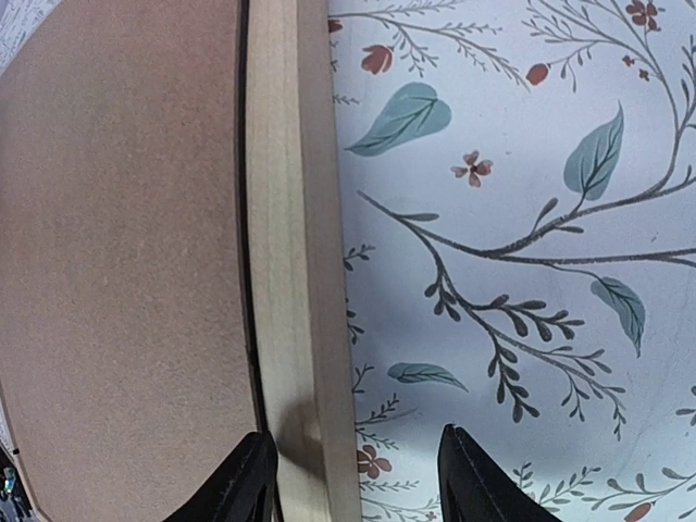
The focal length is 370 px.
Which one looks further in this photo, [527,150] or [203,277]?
[203,277]

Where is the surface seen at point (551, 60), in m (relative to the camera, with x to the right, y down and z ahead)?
(0.063, -0.062, 0.092)

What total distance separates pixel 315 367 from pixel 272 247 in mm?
33

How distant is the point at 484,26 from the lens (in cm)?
9.9

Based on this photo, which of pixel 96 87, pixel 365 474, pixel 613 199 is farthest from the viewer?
pixel 96 87

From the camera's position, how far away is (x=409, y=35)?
10.8 centimetres

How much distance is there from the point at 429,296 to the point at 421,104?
5.9 cm

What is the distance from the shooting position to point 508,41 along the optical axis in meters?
0.096

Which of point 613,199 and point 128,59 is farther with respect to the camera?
point 128,59

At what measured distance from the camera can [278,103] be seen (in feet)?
0.313

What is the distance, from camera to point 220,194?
0.123 meters

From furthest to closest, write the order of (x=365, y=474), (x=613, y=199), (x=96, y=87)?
1. (x=96, y=87)
2. (x=365, y=474)
3. (x=613, y=199)

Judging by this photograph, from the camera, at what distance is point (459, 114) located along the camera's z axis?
10.3 cm

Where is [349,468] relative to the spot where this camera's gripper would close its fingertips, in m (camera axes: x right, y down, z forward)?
(-0.001, 0.016, 0.015)

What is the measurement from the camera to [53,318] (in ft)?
0.514

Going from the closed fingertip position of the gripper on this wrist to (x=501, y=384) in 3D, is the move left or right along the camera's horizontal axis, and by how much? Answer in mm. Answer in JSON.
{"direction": "right", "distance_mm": 44}

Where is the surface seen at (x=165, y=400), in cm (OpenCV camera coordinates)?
(-7.7, 5.9, 13.4)

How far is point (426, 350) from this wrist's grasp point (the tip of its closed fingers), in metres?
0.036

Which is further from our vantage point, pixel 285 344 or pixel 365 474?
pixel 365 474

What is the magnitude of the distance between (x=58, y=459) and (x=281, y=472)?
0.207 m

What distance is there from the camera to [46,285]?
15.7 centimetres

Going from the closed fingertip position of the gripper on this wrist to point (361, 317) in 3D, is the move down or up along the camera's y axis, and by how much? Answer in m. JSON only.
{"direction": "up", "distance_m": 0.034}

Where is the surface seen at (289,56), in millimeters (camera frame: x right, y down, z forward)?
(-17, -58, 94)

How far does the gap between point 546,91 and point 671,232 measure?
57mm

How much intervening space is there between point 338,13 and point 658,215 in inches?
5.01

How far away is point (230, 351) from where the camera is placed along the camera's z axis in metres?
0.124

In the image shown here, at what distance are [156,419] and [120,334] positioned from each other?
0.133ft
